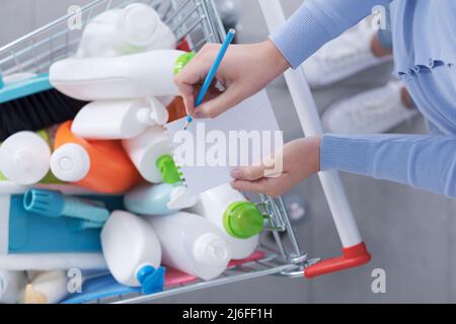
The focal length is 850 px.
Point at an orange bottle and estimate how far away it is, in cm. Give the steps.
Location: (92, 163)
Edge pixels: (54, 146), (139, 181)
Apparent size = √((139 − 54)² + (181 − 146)²) = 92 px
True size ≈ 15.9 cm
Depth = focal length × true size / apparent size = 850 × 15.9 / 92 = 146.9 cm
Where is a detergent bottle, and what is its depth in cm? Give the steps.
Location: (120, 75)
Edge pixels: (50, 81), (191, 59)
Apparent size = √((191 − 50)² + (81 − 59)²) = 143 px
True size ≈ 24.0 cm
Depth = focal length × true size / apparent size = 850 × 24.0 / 143 = 142.7 cm
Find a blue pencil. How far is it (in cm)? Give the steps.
Location: (212, 73)
Edge pixels: (184, 129), (233, 29)
Apparent size = √((233 − 184)² + (129 − 29)²) = 111 px
True size ≈ 15.6 cm
Depth = focal length × true size / apparent size = 850 × 15.6 / 111 = 119.5 cm
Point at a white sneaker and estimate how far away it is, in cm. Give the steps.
Location: (368, 111)
Edge pixels: (322, 122), (416, 109)
Apparent size = √((416 − 322)² + (122 − 109)²) = 95 px
True size ≈ 21.0 cm
Depth = focal length × true size / apparent size = 850 × 21.0 / 95 = 187.9 cm
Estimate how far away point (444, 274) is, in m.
1.880
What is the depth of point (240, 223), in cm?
146.7
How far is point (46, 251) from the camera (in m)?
1.498
